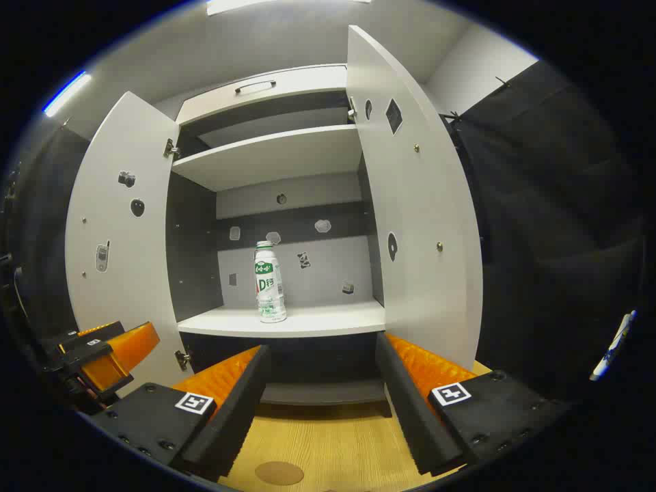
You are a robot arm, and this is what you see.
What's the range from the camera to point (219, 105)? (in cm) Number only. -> 41.8
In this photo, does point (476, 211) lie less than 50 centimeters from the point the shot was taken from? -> No
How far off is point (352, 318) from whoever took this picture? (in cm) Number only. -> 46.3
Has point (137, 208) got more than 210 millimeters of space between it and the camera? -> Yes
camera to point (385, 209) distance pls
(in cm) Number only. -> 32.4
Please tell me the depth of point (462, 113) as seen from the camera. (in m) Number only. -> 0.831
